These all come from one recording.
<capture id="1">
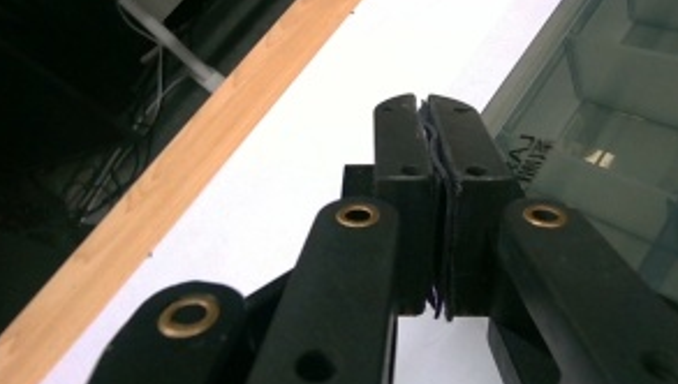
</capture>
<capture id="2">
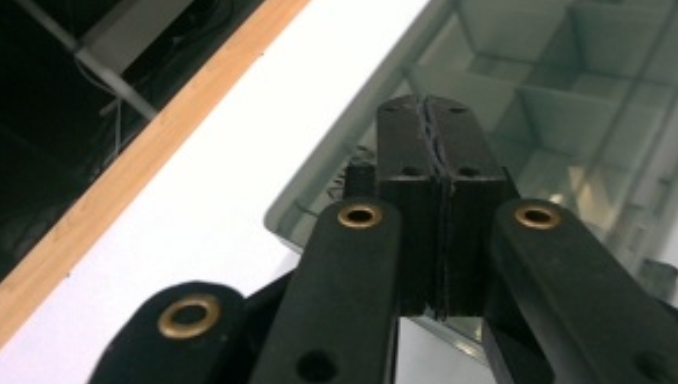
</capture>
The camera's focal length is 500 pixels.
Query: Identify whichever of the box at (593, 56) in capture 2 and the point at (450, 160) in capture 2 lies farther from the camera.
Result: I'd go with the box at (593, 56) in capture 2.
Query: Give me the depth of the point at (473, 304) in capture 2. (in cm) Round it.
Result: Depth: 9 cm.
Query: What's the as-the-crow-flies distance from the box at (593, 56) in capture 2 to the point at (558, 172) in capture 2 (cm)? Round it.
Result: Around 6 cm.
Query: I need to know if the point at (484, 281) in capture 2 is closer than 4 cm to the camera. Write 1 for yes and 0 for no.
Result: 0
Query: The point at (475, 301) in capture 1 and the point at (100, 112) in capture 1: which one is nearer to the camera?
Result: The closer one is the point at (475, 301) in capture 1.
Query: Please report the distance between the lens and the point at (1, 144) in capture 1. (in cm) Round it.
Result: That's 162 cm.
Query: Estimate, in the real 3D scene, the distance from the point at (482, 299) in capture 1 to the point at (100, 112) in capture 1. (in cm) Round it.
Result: Looks like 150 cm.
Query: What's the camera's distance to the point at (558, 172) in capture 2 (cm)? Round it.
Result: About 21 cm from the camera.
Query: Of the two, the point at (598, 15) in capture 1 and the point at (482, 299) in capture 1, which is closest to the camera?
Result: Should be the point at (482, 299) in capture 1.
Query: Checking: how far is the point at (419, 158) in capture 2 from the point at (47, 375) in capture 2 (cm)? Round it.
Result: Around 29 cm, point to point.
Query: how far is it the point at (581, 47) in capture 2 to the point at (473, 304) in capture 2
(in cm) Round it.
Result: It comes to 17 cm.
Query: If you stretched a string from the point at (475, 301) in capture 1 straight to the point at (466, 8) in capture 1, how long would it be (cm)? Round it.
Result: Straight line: 24 cm.
